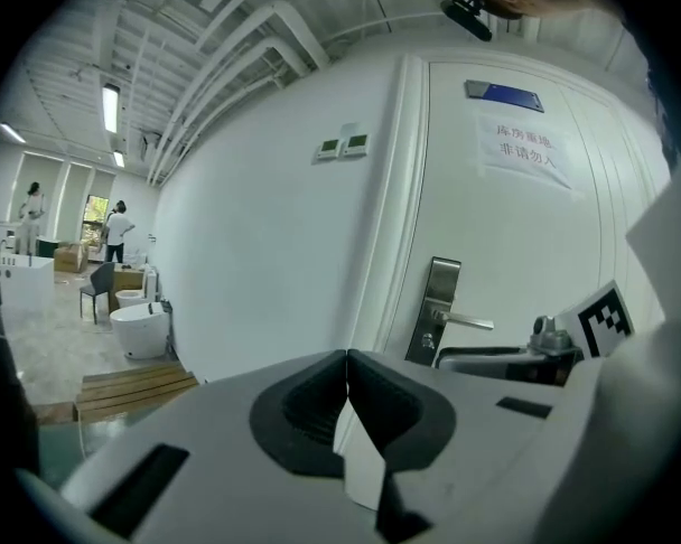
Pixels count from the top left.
1. How far from the camera would you say the lock plate located at (439, 305) is?
36.2 centimeters
2. camera to the point at (210, 214) longer than camera to the point at (373, 345)?
yes
3. is the point at (319, 272) further away than 80 centimeters from cam
no
4. checking depth order, the point at (448, 146) or the point at (264, 134) nearer the camera?
the point at (448, 146)
5. Tell me the distance from the viewpoint to the point at (409, 274).
41.0 centimeters
